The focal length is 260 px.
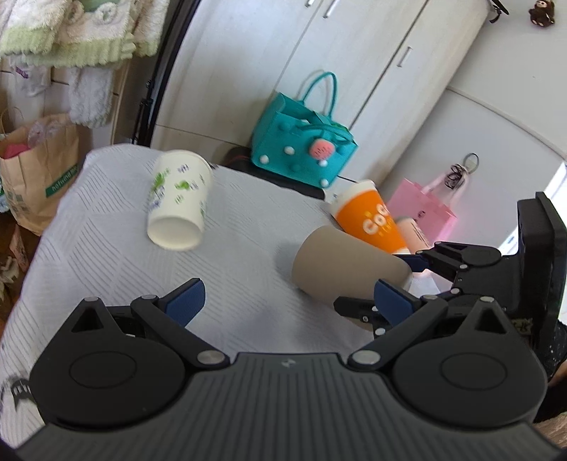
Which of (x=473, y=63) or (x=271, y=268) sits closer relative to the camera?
(x=271, y=268)

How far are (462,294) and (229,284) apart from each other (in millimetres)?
206

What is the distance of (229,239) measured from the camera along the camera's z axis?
0.294m

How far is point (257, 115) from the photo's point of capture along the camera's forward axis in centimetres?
86.7

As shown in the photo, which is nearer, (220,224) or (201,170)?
(201,170)

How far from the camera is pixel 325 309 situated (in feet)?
0.930

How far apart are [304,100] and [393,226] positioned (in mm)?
619

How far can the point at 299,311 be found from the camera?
265mm

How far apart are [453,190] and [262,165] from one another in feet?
2.368

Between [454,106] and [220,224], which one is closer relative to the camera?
[220,224]

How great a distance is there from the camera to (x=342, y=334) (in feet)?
0.870

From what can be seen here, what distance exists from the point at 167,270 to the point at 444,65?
4.176ft

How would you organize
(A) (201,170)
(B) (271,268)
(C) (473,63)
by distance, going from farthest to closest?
(C) (473,63), (B) (271,268), (A) (201,170)

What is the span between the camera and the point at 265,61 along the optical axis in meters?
0.742

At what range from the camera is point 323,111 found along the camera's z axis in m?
0.909

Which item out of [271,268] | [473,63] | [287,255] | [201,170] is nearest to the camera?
[201,170]

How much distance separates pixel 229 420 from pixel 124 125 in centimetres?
120.1

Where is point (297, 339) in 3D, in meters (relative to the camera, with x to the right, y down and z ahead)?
(0.010, 0.115, 0.236)

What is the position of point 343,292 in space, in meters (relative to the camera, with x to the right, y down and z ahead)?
(0.052, 0.067, 0.233)

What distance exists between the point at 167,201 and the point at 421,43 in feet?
3.631

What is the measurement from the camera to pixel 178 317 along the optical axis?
4.17 inches

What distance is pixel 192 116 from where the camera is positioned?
80.3 cm

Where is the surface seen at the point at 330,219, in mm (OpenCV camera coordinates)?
(73, 0, 443)
